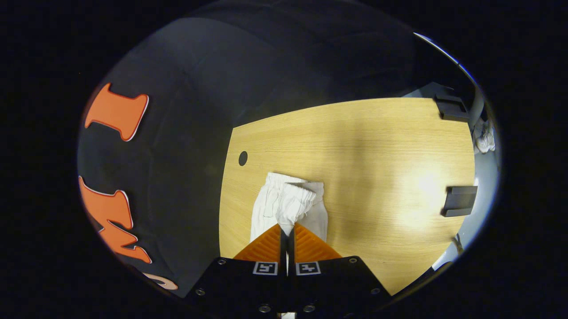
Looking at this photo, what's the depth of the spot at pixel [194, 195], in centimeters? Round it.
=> Depth: 43 centimeters.
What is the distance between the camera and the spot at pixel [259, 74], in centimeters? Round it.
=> 53 centimeters.
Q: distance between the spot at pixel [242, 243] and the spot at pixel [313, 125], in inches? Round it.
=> Roughly 19 inches.
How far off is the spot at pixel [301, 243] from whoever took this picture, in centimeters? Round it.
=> Around 10 centimeters.
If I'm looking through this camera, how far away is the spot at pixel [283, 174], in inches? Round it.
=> The spot at pixel [283, 174] sits about 13 inches away.
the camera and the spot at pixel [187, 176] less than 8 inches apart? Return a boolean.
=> false
